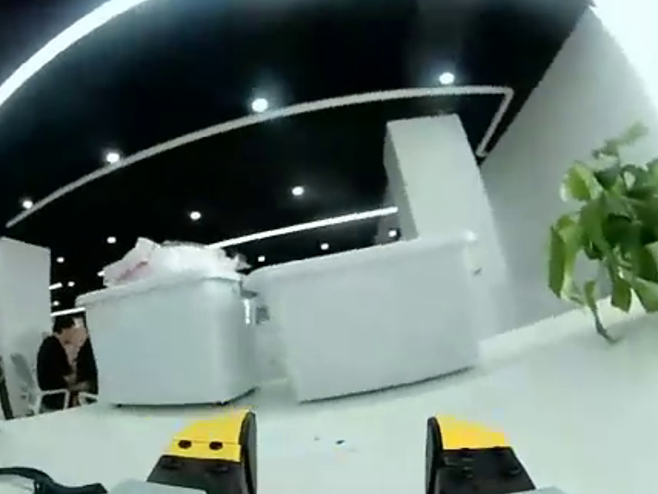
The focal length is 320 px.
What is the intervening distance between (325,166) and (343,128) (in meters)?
0.750

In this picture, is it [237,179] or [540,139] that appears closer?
[540,139]

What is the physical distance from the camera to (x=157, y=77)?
2231 millimetres

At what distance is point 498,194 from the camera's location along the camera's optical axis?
387.9cm

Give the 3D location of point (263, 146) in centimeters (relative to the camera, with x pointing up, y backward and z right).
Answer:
(112.8, -350.5, -74.3)

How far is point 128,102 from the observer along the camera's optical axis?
237.2 centimetres

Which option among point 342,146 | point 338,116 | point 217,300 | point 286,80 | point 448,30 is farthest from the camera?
point 342,146

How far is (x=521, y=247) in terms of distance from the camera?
3.445 meters

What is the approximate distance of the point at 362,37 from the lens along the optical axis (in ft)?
7.309

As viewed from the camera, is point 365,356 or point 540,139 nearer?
point 365,356

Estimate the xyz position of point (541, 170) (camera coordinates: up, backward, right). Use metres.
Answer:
(0.822, -2.768, 2.174)

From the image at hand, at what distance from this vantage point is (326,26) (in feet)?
6.880

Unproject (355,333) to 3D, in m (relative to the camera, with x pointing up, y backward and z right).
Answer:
(-0.142, -0.524, 0.044)

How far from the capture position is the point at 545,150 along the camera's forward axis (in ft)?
8.653

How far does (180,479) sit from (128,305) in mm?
673

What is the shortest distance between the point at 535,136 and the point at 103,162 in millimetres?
4718

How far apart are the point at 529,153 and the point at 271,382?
11.253ft

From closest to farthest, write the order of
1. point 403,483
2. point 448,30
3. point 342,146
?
point 403,483
point 448,30
point 342,146

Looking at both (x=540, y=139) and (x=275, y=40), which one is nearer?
(x=275, y=40)

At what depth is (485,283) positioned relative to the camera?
2.497 meters

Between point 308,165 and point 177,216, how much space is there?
213.2cm

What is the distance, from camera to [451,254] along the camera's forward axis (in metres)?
0.525

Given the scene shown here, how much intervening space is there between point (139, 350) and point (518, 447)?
69.7 cm
